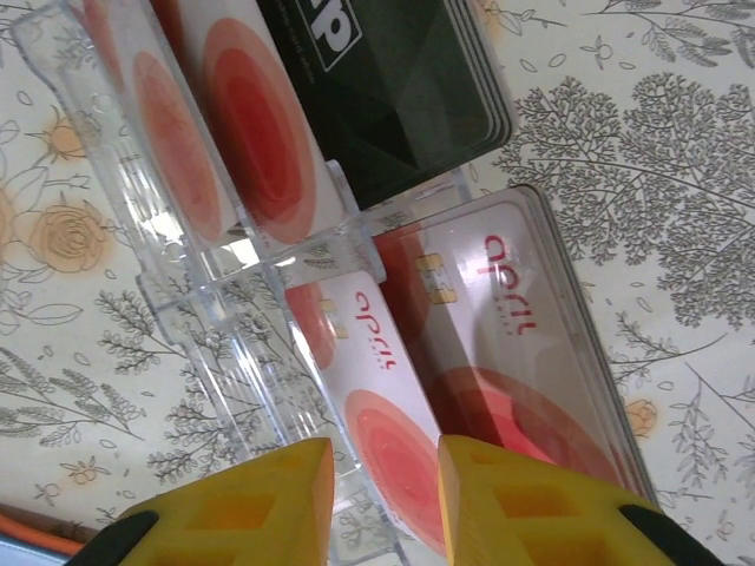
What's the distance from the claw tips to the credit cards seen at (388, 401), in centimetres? Approximately 1.7 centimetres.
